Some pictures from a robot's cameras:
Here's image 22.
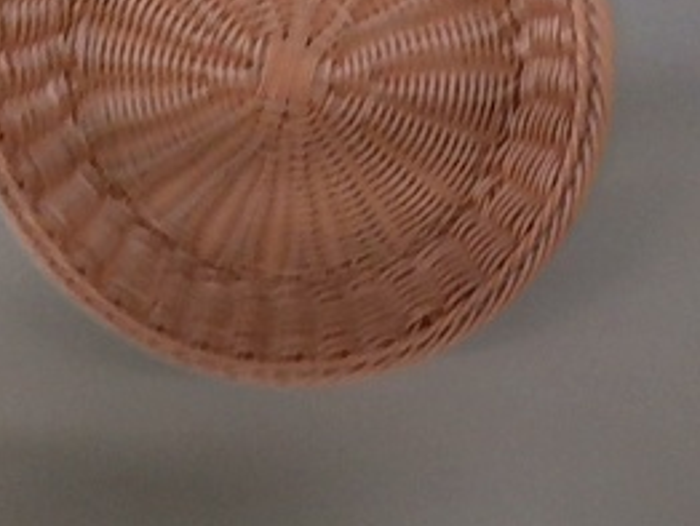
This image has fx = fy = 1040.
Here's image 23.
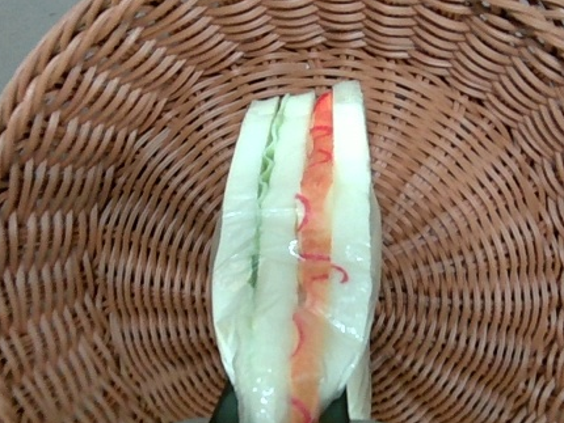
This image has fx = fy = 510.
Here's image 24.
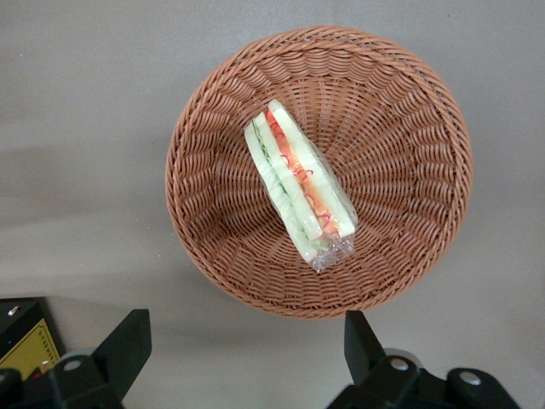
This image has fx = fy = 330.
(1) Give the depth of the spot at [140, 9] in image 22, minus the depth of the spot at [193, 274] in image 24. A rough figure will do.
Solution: 80 millimetres
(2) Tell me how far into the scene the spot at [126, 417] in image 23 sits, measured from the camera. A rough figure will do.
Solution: 251 millimetres
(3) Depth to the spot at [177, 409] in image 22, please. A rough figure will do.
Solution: 584 millimetres
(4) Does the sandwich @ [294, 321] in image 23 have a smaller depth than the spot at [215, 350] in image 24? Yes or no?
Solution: Yes
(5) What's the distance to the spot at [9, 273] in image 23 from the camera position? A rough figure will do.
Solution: 221 millimetres
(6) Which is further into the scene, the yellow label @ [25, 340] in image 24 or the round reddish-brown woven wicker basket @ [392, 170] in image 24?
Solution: The yellow label
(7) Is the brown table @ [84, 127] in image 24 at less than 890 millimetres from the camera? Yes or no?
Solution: Yes
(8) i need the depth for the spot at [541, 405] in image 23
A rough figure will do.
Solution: 221 millimetres
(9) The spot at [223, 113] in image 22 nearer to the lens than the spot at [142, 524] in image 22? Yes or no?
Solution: Yes
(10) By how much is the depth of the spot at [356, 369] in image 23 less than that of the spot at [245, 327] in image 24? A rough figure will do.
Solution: 309 millimetres
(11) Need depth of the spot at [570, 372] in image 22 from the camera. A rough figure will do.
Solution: 569 millimetres
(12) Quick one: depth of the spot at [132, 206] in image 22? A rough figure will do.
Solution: 530 millimetres
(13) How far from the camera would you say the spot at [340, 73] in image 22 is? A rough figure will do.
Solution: 506 millimetres
